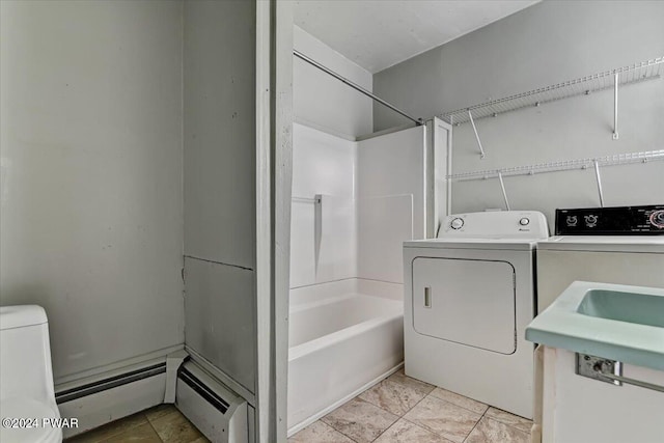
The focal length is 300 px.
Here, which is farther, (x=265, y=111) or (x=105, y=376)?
(x=105, y=376)

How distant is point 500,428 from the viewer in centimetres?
142

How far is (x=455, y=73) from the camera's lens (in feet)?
8.51

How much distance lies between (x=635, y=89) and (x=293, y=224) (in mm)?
2368

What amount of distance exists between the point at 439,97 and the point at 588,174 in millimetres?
1288

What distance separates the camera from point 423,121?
2.50 metres

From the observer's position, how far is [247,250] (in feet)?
4.02

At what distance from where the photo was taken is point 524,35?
7.41ft

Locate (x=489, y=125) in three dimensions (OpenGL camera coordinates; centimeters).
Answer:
(124, 76, -239)

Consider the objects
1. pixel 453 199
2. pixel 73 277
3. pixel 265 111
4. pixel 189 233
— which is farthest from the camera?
pixel 453 199

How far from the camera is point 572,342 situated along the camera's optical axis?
1.62 ft

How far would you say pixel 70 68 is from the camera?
1.41 meters

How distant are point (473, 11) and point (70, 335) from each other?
3254 mm

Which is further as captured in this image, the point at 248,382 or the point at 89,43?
the point at 89,43

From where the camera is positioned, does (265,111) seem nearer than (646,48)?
Yes

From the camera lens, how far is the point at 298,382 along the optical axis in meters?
1.43

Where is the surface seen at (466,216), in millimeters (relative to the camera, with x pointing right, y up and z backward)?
(1007, 39, -2270)

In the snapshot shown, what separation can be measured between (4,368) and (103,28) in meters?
1.55

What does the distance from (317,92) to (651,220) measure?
242 cm

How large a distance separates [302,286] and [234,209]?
1.27 m

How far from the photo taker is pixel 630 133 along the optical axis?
1.84m

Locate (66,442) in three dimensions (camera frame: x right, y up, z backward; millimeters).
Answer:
(-1144, -954, -1308)

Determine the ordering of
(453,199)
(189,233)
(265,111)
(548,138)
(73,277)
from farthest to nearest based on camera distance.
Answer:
(453,199), (548,138), (189,233), (73,277), (265,111)
